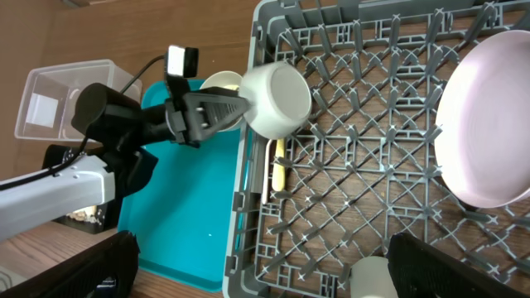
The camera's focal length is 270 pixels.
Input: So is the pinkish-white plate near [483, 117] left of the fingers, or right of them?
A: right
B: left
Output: A
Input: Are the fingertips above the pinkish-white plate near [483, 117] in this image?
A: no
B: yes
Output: A
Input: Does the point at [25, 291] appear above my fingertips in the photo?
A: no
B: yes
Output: A
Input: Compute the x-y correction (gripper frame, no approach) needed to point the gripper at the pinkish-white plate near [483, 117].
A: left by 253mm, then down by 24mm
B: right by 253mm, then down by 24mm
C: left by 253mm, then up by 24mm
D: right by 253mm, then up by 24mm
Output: B
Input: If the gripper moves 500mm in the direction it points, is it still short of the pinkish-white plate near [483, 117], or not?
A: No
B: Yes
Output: A
